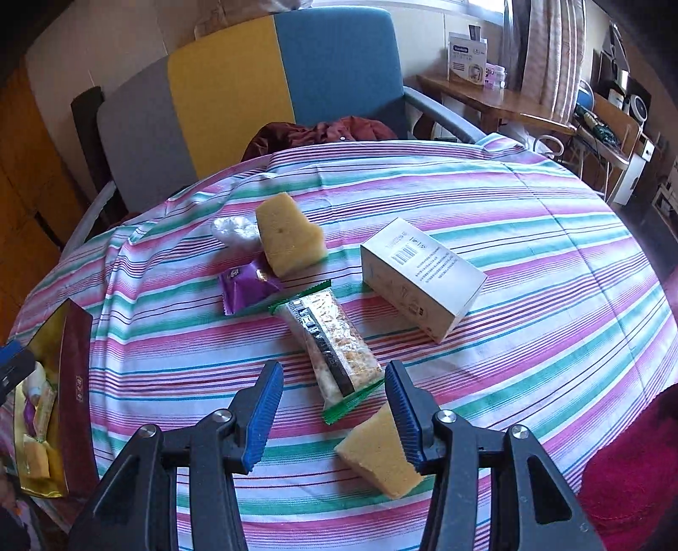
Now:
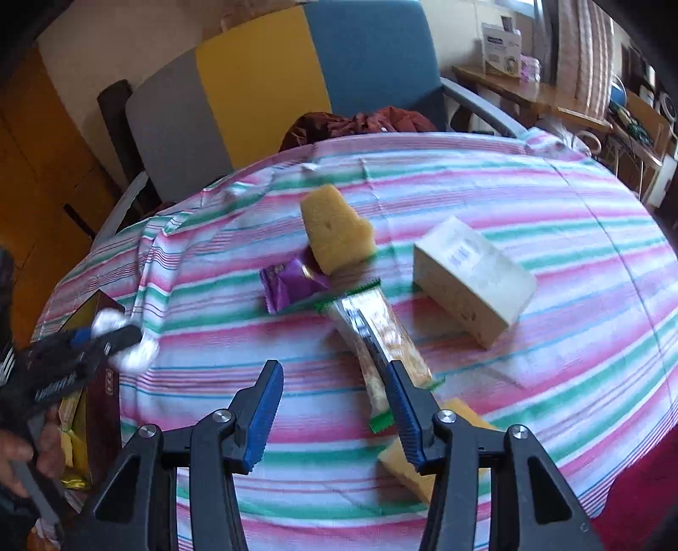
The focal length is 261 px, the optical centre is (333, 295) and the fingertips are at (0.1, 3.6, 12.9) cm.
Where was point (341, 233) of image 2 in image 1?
[293, 238]
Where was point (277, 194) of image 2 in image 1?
[236, 203]
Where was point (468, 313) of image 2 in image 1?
[416, 309]
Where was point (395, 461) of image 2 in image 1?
[353, 454]
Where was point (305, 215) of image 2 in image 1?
[260, 222]
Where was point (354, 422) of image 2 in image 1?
[308, 416]
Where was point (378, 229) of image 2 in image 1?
[330, 233]
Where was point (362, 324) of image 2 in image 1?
[313, 322]
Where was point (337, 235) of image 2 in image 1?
[289, 240]
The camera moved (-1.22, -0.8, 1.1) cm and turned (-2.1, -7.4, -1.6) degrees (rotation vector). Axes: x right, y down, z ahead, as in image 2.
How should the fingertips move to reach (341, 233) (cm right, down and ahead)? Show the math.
In image 1: (293, 238)
Lens distortion: too large to triangulate
Depth by eye ≈ 21.7 cm
Right of the camera = (x - centre x) · depth / focal length = (341 - 333) · 21.7 / 261 = 0.7 cm
Down from the camera = (y - centre y) · depth / focal length = (233 - 295) · 21.7 / 261 = -5.2 cm
From the fingertips = (right, down, depth) - fingertips = (0.7, -5.2, 21.7) - (0.1, 3.6, 12.9) = (0.6, -8.8, 8.8) cm
Between the fingers? no
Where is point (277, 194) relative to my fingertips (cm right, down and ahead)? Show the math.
In image 1: (236, 203)
Lens distortion: small
Without the rotation = (236, 203) rotated by (2.1, 7.4, 1.6) degrees = (274, 194)
Parallax in x = 274 - 277 = -3 px, too small to triangulate
Depth by eye ≈ 31.6 cm
Right of the camera ≈ -7.3 cm
Down from the camera ≈ -13.1 cm
From the fingertips = (right, down, depth) - fingertips = (-7.3, -13.1, 31.6) - (0.1, 3.6, 12.9) = (-7.4, -16.7, 18.7) cm
Between the fingers? no
